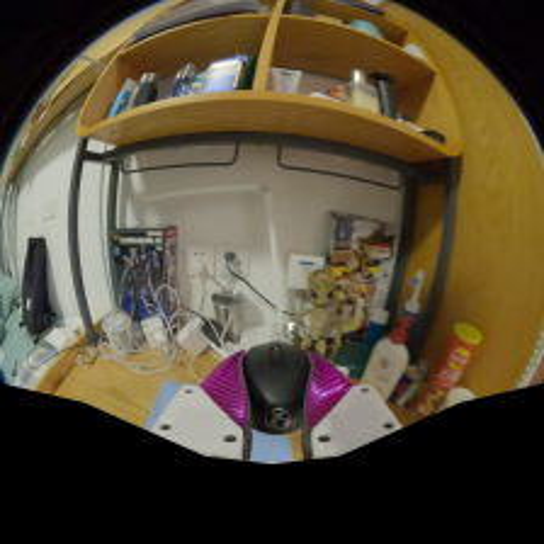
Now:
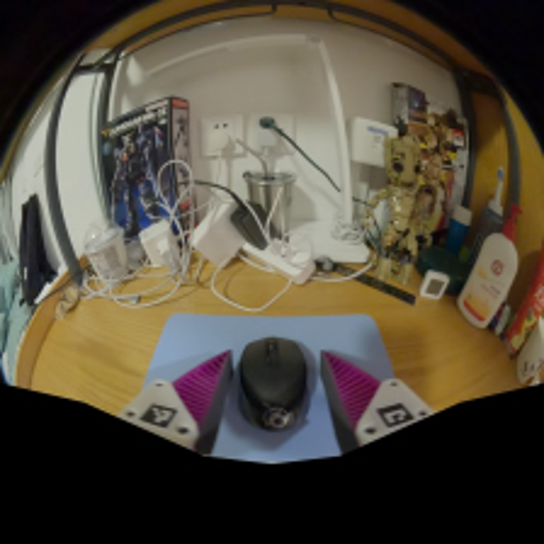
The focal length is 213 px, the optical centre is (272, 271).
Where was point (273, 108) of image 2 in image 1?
[235, 239]
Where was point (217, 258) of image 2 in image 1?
[193, 350]
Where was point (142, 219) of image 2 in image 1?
[142, 311]
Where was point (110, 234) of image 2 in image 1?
[121, 319]
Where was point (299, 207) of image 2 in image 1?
[252, 315]
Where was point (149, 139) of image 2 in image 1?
[149, 258]
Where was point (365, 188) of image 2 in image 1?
[300, 302]
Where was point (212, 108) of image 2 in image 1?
[193, 237]
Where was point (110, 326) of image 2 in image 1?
[124, 381]
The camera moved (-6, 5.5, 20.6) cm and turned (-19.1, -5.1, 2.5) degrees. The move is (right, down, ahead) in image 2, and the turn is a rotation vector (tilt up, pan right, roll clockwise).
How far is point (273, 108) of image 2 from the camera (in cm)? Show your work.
Same point in image 1: (235, 239)
Lens distortion: too large to triangulate
Estimated depth ≈ 31.2 cm
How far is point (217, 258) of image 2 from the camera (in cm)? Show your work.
Same point in image 1: (193, 350)
Lens distortion: too large to triangulate
Estimated depth ≈ 31.9 cm
